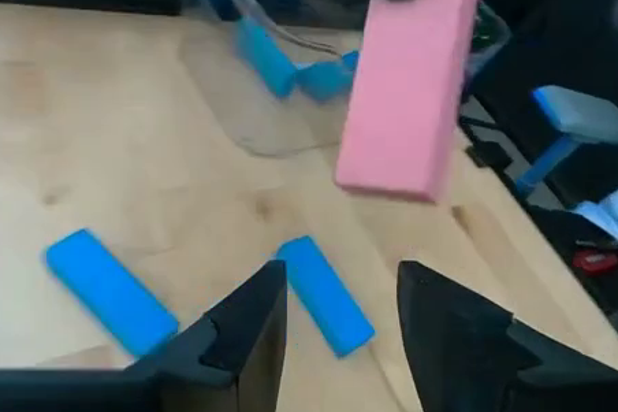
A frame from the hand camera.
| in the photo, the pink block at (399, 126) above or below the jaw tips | above |
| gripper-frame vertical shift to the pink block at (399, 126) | up: 38 mm |
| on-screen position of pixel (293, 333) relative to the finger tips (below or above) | below |
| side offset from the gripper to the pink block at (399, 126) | right: 13 mm |
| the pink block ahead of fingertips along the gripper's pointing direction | 9 mm |
